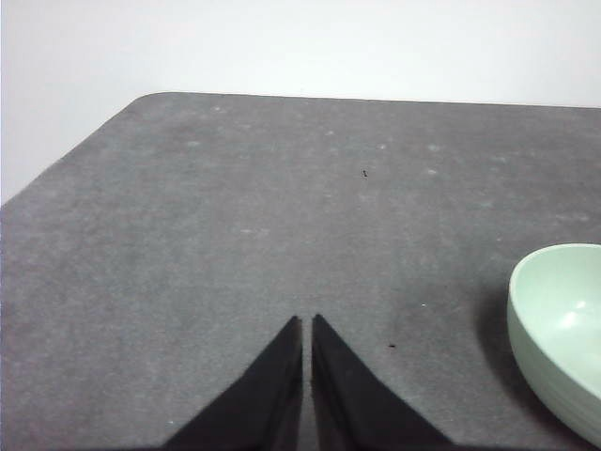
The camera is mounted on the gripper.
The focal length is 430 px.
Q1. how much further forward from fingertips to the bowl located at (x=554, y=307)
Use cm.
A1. Approx. 13.3cm.

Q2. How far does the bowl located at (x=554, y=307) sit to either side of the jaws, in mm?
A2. 156mm to the right.

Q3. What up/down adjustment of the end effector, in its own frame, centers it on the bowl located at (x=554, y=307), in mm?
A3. 74mm down.

